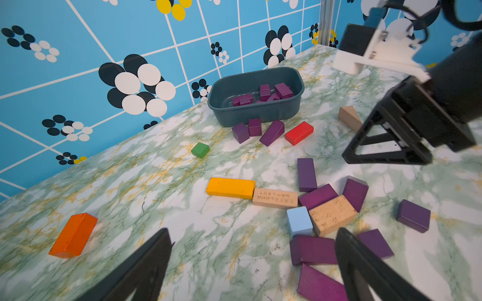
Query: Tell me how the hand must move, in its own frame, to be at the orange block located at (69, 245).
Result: Left: 29.7 cm, down: 18.1 cm, forward: 11.4 cm
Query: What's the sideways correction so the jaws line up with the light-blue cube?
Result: Right: 7.3 cm
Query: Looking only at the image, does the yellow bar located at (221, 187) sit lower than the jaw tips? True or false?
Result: False
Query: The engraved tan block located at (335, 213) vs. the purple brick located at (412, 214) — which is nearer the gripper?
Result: The engraved tan block
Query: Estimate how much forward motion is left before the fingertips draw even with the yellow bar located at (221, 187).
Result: Around 18.4 cm
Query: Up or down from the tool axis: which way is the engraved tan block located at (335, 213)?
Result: Down
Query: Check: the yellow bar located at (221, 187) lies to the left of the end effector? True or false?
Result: True
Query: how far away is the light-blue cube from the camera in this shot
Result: Around 24.7 cm
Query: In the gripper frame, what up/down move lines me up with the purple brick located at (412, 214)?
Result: Down: 10.6 cm
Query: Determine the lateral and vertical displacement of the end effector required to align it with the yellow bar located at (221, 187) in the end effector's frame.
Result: Left: 5.1 cm, down: 12.8 cm
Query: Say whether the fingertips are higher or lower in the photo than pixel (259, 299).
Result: Higher
